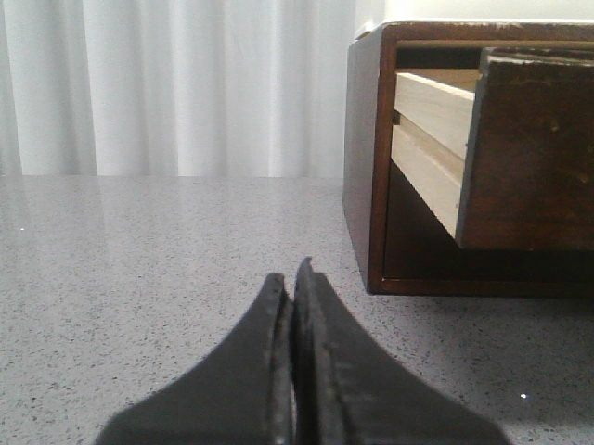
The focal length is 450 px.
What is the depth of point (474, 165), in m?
0.181
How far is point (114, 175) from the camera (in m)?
0.809
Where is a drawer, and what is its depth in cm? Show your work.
Pixel: (494, 139)
Endpoints: (492, 48), (492, 248)
Size in pixels = 248 - 48 = 200 px
Actual size ≈ 7.9 cm
Depth = focal length · actual size / size in pixels = 450 · 7.9 / 200 = 17.8 cm
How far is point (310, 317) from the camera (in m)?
0.090
